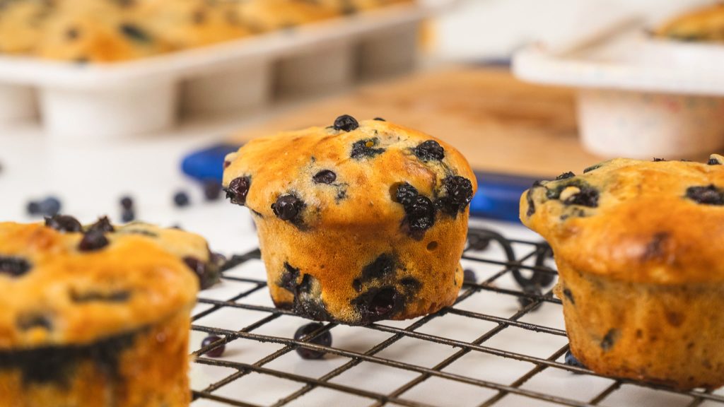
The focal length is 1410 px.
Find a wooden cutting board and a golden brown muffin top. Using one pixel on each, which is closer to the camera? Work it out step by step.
Wooden cutting board: at (464, 119), depth ≈ 71.1 cm
Golden brown muffin top: at (349, 176), depth ≈ 40.7 cm
Compare the depths: 40.7 < 71.1
Answer: golden brown muffin top
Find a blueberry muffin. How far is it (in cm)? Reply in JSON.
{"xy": [356, 217], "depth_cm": 40.4}
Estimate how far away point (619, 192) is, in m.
0.382
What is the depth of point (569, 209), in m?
0.381
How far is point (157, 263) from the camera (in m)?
0.343
